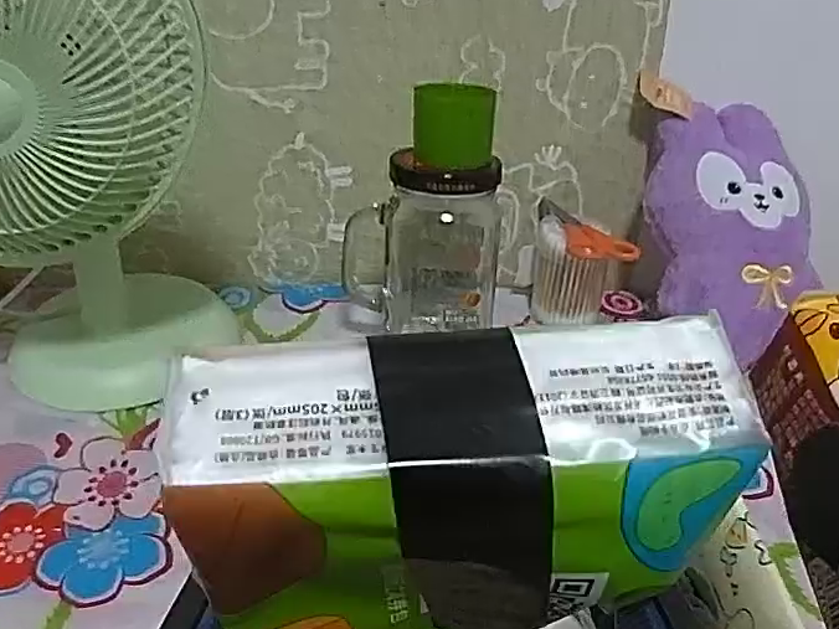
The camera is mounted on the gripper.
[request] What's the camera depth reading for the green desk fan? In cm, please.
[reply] Close to 31.0 cm.
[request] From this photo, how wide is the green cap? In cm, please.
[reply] Looks like 5.0 cm.
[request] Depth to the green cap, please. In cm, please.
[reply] The green cap sits about 44.5 cm away.
